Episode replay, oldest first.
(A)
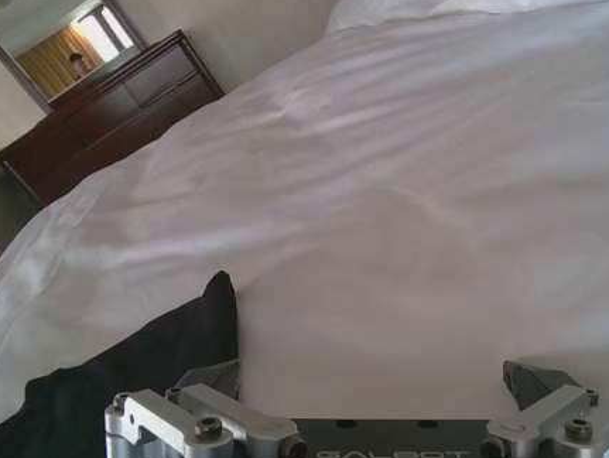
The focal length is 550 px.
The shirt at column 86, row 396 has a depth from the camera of 37.3 cm.
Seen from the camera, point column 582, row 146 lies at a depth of 27.7 cm.
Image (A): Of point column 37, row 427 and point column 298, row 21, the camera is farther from point column 298, row 21.
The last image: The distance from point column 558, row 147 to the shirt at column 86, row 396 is 33.2 cm.
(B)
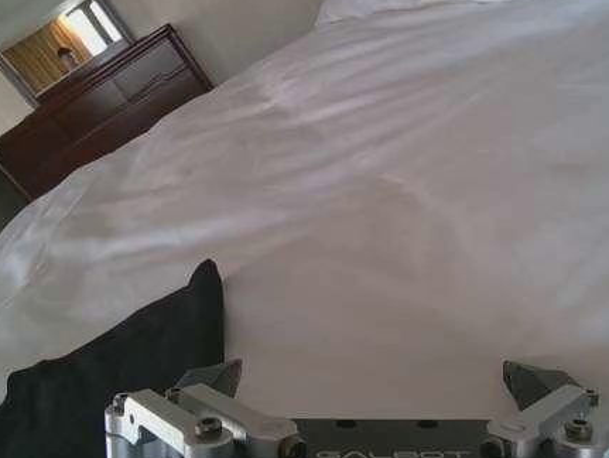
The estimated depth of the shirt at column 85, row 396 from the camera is 34.5 cm.
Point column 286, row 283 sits 33.3 cm from the camera.
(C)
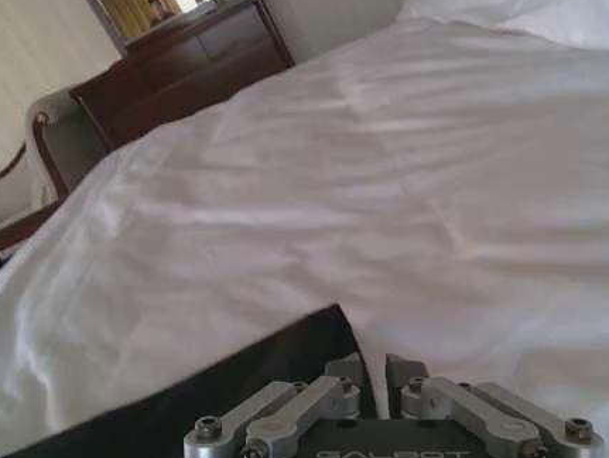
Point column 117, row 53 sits 344.0 cm from the camera.
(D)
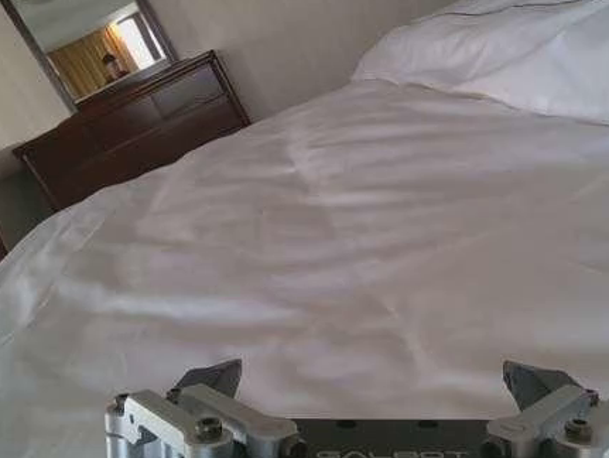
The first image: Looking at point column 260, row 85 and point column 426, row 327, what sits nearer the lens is point column 426, row 327.
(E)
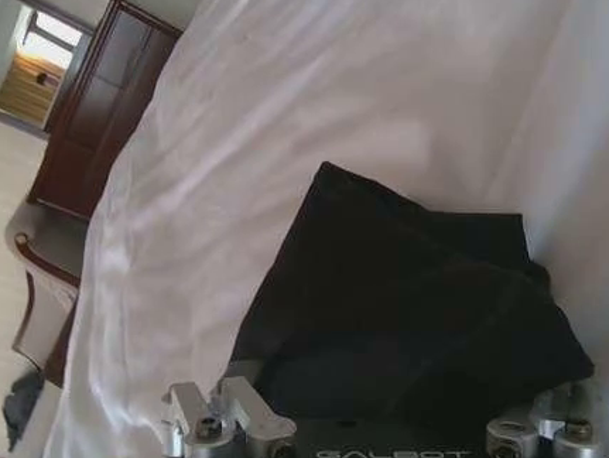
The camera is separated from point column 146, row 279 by 60.0 cm.
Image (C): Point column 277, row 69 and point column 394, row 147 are 260.1 cm apart.
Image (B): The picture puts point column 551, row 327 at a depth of 18.9 cm.
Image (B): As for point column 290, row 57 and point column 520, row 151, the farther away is point column 290, row 57.
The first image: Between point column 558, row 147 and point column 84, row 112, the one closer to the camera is point column 558, row 147.
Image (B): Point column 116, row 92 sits 292.7 cm from the camera.
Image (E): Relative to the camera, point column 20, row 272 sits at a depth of 359.4 cm.
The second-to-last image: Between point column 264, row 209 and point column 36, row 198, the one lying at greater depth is point column 36, row 198.
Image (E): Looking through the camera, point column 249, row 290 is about 35.0 cm away.
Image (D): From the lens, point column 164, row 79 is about 294.5 cm away.
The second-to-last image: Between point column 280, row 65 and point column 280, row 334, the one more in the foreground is point column 280, row 334.
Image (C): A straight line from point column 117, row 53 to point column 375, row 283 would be 344.2 cm long.
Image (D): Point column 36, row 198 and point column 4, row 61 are 81.1 cm apart.
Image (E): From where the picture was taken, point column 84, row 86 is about 288.7 cm away.
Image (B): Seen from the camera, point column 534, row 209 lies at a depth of 24.3 cm.
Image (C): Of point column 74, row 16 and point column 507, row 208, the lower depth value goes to point column 507, row 208.
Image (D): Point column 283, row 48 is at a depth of 338.3 cm.
